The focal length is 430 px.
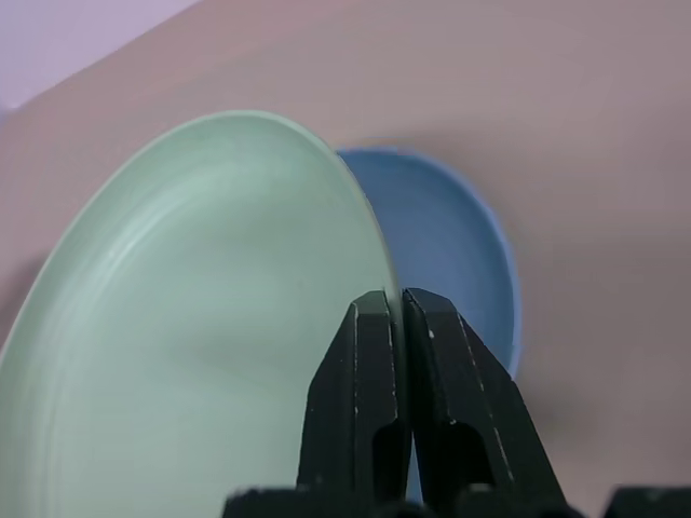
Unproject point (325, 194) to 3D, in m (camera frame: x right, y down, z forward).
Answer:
(-0.004, -0.020, 0.130)

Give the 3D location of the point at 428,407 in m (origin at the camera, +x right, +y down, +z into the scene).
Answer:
(0.015, 0.024, 0.069)

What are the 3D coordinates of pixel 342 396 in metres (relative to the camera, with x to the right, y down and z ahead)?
(0.001, 0.021, 0.066)

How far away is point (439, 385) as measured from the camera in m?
0.067

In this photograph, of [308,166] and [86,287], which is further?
[86,287]

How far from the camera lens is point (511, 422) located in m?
0.063

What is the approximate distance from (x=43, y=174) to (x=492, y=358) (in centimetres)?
55.9

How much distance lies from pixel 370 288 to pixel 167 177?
11.0 centimetres

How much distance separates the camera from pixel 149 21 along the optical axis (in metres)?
0.487

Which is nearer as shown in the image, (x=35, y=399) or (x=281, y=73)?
(x=35, y=399)

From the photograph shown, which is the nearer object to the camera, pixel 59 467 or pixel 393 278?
pixel 393 278

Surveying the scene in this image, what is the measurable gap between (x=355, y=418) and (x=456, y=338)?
2.4 cm

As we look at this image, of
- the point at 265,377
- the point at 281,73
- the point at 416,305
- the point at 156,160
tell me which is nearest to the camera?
the point at 416,305

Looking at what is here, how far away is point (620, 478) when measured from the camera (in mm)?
131

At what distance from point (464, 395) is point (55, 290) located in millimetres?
193

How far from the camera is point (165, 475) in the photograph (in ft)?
0.451

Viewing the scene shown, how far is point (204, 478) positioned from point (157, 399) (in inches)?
1.50

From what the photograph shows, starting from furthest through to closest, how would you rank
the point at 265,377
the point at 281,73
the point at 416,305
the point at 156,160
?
the point at 281,73 → the point at 156,160 → the point at 265,377 → the point at 416,305

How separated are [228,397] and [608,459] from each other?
0.122 meters

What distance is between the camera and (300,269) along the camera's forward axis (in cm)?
13.1

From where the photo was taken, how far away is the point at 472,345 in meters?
0.074

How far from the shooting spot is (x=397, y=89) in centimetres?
24.7

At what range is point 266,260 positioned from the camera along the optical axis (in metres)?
0.140
